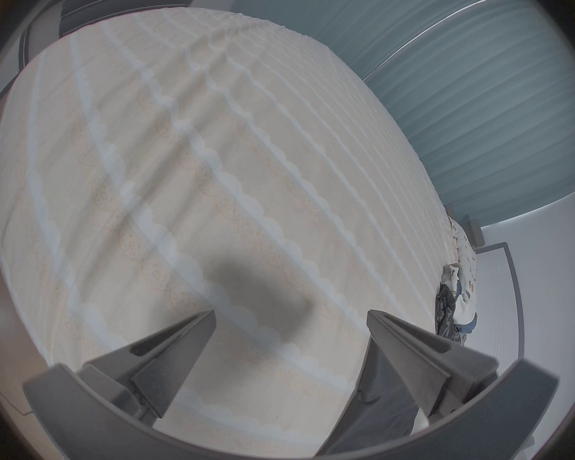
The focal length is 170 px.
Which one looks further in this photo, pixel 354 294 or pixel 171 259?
pixel 354 294

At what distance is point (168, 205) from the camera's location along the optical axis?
0.110 meters

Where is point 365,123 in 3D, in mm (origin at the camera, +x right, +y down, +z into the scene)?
(228, -312, 409)

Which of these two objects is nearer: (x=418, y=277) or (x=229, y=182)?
(x=229, y=182)

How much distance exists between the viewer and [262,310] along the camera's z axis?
12.9cm

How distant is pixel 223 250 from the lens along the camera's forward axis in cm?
12.6

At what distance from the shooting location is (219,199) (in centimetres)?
13.6

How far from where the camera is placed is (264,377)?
11.0 cm

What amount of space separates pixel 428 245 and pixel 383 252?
1.098ft

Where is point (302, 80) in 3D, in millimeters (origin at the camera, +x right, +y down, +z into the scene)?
(32, -324, 288)

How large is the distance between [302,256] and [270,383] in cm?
12.3

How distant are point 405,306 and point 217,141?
393mm

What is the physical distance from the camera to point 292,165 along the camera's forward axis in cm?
19.3

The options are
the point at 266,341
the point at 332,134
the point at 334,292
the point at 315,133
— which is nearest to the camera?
the point at 266,341

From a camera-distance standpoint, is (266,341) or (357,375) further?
(357,375)

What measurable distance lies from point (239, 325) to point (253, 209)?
9.9 cm

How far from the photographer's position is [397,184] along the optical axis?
15.32 inches

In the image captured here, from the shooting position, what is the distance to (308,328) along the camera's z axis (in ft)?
0.479

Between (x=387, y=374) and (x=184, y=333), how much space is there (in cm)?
24.6

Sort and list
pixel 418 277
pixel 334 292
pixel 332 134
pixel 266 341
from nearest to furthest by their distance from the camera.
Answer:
pixel 266 341 → pixel 334 292 → pixel 332 134 → pixel 418 277

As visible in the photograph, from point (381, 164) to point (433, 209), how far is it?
20.88 inches

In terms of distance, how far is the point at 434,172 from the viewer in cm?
108.5

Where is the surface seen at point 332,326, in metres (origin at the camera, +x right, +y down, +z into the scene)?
(0.049, 0.105, 0.162)
